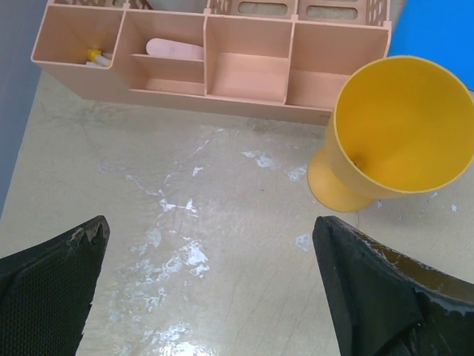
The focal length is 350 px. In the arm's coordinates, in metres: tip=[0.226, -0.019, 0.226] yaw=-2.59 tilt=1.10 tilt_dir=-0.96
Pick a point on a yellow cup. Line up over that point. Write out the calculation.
Yellow cup: at (402, 134)
Spot straight below the gripper: (252, 244)
Offset right in the picture ≈ 0.122 m
Offset up in the picture ≈ 0.076 m
Picture right, in the arm's axes = (cos(yaw), sin(yaw)) = (cos(-2.59), sin(-2.59)) = (-0.852, -0.524)
Picture up, in the arm's axes = (-sin(yaw), cos(yaw)) = (0.524, -0.852)
Move = offset right × picture right + offset up × picture up = 0.122 × (-0.852, -0.524) + 0.076 × (0.524, -0.852) = (-0.064, -0.129) m
New position = tip + move = (0.226, -0.019) + (-0.064, -0.129) = (0.162, -0.148) m
Length of the move = √((-0.064)² + (-0.129)²) = 0.144 m
Lined up before moving (within 0.02 m)? 0.144 ≥ 0.02, so no
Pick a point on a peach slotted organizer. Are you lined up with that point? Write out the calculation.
Peach slotted organizer: at (292, 26)
Spot straight below the gripper: (252, 244)
Offset right in the picture ≈ 0.044 m
Offset up in the picture ≈ 0.183 m
Picture right, in the arm's axes = (cos(yaw), sin(yaw)) = (cos(-2.59), sin(-2.59)) = (-0.852, -0.524)
Picture up, in the arm's axes = (-sin(yaw), cos(yaw)) = (0.524, -0.852)
Move = offset right × picture right + offset up × picture up = 0.044 × (-0.852, -0.524) + 0.183 × (0.524, -0.852) = (0.058, -0.179) m
New position = tip + move = (0.226, -0.019) + (0.058, -0.179) = (0.284, -0.198) m
Length of the move = √(0.058² + (-0.179)²) = 0.188 m
Lined up (within 0.02 m)? 0.188 ≥ 0.02, so no
